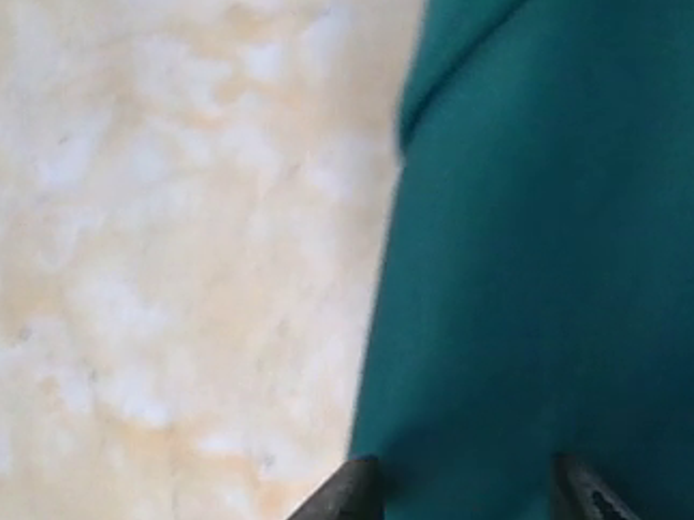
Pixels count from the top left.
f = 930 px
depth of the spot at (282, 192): 172 mm
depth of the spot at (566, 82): 132 mm
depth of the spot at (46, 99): 202 mm
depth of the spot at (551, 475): 135 mm
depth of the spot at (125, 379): 207 mm
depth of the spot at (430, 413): 151 mm
